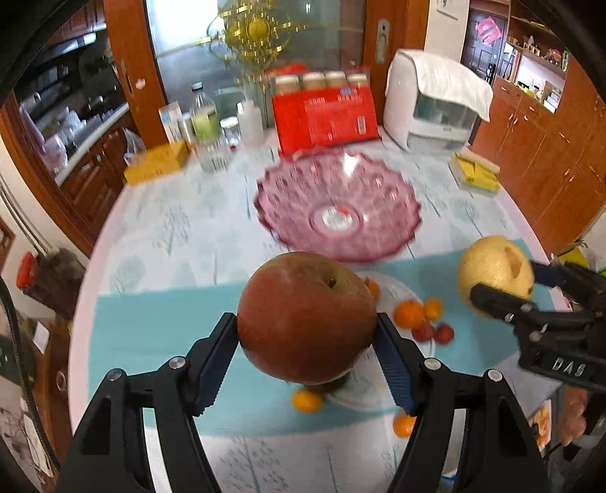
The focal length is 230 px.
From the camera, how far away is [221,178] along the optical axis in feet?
1.656

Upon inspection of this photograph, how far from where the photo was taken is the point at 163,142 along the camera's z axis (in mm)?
604

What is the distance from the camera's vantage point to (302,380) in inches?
3.57

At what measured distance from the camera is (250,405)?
25.6 centimetres

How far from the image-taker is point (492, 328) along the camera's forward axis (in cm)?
29.3

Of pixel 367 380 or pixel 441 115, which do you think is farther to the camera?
pixel 441 115

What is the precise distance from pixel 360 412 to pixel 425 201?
433mm

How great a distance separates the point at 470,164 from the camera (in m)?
0.462

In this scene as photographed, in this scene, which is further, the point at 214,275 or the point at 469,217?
the point at 469,217

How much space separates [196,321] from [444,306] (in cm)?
39.4

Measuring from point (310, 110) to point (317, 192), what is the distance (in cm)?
21.1

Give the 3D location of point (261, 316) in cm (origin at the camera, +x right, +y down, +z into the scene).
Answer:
(-1.6, 2.3, 8.7)

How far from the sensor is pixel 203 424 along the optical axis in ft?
0.771

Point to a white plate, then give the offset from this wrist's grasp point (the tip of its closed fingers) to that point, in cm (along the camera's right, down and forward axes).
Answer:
(364,394), offset (8.3, 14.7, 13.1)

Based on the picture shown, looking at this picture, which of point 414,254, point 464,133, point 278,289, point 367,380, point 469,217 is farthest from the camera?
point 464,133

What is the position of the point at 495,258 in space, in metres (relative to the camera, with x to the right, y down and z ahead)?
(0.137, 0.001, 0.122)

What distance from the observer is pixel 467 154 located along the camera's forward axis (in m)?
0.447

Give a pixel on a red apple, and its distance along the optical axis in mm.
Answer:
(307, 319), 85 mm

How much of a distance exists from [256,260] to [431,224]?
13.79 inches

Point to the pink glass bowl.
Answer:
[337, 205]
